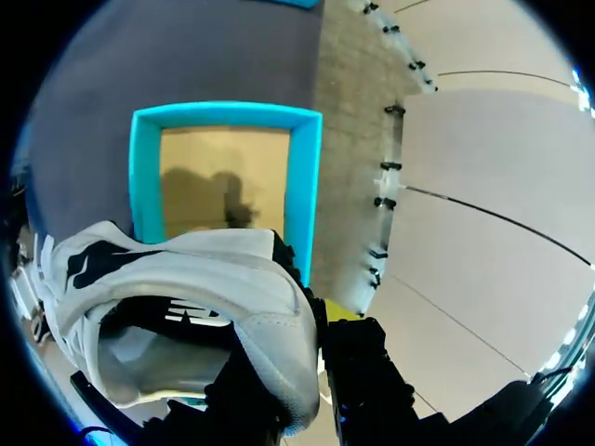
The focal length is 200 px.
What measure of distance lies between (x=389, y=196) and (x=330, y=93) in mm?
1003

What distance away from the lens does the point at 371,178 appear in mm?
1512

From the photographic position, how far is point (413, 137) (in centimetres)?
130.0

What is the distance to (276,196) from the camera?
0.433m

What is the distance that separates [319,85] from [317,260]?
1.312m

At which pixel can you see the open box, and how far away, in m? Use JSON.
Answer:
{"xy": [223, 117], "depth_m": 0.272}

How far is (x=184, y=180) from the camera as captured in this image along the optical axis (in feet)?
1.098

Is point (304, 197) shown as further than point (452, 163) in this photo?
No

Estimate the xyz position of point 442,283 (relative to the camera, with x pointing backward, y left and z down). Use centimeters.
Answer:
(-115.6, -96.2, 40.4)

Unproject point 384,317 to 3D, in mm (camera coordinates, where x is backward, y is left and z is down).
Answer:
(-1745, -752, 901)

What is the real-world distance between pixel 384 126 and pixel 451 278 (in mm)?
1299

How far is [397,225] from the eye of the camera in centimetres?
160.0

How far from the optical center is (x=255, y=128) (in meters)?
0.361

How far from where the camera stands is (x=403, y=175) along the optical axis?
146.7cm

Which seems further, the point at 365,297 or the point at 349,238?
the point at 365,297

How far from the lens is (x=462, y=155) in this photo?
0.919m

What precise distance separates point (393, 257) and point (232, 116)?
1.723 metres

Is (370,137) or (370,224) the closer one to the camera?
(370,137)
